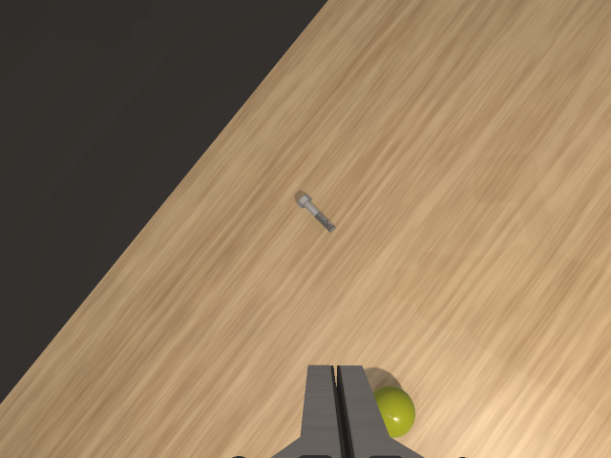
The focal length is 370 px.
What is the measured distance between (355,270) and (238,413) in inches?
6.87

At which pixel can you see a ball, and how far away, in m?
(395, 409), 0.297 m

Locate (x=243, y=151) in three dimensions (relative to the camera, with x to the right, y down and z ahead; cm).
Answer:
(-6.6, -8.4, 40.4)

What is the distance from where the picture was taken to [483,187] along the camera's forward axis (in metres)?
0.36

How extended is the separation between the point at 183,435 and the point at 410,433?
211 mm

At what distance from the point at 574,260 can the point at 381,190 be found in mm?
181

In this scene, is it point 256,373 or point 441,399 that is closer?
point 441,399

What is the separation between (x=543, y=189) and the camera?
0.35 meters

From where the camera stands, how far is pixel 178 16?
4.397ft

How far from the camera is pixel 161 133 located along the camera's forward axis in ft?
4.13

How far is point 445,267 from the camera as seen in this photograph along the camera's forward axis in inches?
13.73

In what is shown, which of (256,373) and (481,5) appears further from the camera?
(481,5)

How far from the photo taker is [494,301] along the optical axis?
0.34m

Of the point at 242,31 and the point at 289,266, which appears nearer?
the point at 289,266

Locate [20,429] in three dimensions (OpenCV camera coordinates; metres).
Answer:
(-0.291, 0.205, 0.382)

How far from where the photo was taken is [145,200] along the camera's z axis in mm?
1218

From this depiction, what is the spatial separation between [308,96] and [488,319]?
28.3cm

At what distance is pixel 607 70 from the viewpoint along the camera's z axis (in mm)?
361

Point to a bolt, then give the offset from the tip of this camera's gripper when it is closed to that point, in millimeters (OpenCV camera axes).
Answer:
(315, 212), offset (2, -60, 261)
